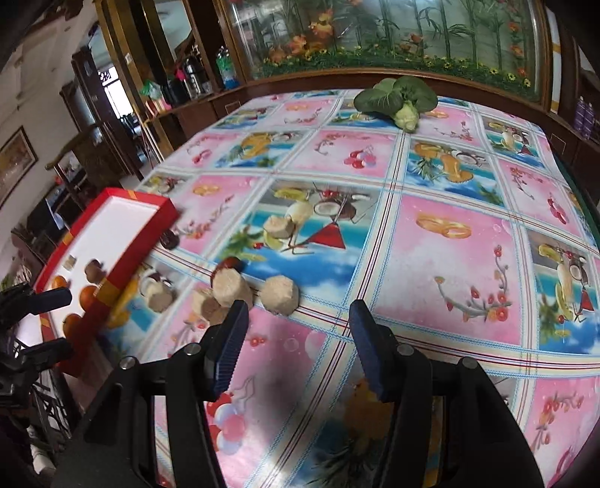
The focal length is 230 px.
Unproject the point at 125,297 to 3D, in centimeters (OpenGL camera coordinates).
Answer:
(-19.0, -5.5, -19.8)

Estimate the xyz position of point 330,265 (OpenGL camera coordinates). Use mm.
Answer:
(25, -14, -174)

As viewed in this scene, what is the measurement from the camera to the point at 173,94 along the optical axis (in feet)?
4.02

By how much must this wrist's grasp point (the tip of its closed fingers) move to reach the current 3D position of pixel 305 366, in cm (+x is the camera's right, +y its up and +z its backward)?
(0.4, -3.7, 0.0)

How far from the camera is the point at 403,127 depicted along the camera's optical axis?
297mm

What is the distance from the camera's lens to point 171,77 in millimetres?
1394

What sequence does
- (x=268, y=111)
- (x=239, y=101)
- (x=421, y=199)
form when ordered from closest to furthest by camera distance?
(x=421, y=199), (x=268, y=111), (x=239, y=101)

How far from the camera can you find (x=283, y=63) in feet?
3.37

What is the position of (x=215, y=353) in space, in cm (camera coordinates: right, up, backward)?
(-3.0, -3.9, -7.4)

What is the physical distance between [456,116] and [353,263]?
0.38 m

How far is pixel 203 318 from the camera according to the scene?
0.520 ft

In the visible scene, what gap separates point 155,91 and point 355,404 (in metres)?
2.15

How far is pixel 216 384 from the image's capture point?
65 millimetres

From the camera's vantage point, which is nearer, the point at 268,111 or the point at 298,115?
the point at 298,115

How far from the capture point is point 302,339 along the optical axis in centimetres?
14.2

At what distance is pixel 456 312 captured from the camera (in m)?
0.13

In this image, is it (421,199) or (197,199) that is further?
(197,199)

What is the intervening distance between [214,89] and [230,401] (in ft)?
5.63

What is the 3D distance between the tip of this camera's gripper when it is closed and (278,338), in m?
0.03

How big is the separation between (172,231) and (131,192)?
0.14m

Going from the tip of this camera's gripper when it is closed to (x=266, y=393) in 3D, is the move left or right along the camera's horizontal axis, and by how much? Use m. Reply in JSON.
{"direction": "left", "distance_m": 0.021}

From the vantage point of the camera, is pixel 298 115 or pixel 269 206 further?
pixel 298 115

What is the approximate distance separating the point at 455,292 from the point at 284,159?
0.850 ft

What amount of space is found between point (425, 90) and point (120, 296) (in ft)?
1.67

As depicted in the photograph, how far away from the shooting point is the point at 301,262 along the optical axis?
0.18m

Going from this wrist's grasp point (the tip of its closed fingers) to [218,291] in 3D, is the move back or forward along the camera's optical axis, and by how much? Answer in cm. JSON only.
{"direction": "forward", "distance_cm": 2.1}

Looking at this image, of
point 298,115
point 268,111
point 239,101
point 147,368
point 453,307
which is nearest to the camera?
point 147,368
